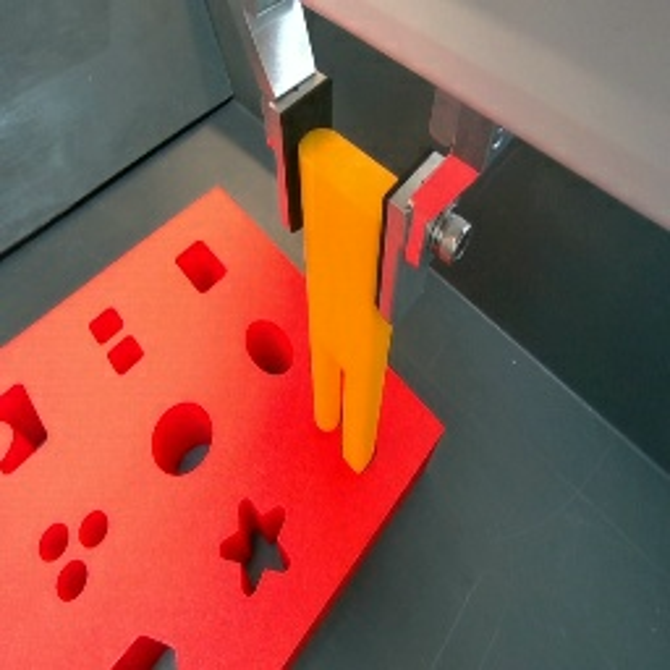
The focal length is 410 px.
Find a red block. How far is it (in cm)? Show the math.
Position in the image: (158, 425)
Edges: (23, 334), (304, 634)
Span in the image = sqrt((304 - 23)**2 + (634 - 334)**2) = 411 px
Actual span ~ 22.9 cm
Distance = focal length * actual span / span in the image = 410 * 22.9 / 411 = 22.8 cm
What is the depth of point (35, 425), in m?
0.27
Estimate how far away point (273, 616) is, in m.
0.20
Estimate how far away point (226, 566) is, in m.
0.21
